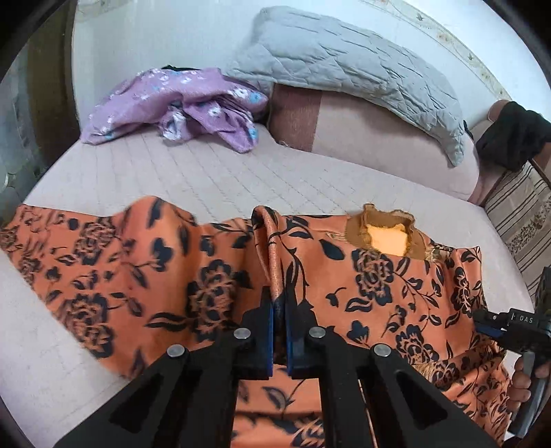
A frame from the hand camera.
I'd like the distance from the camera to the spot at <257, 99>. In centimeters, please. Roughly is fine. 33
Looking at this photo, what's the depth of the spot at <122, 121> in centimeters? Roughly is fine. 29
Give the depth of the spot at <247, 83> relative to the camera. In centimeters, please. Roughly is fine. 32
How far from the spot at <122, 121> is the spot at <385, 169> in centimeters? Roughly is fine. 61
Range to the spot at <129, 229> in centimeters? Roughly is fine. 17
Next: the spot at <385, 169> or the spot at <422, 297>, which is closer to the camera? spot at <422, 297>
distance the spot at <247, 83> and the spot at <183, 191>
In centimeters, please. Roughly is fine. 24
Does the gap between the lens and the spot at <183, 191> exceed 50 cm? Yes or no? No
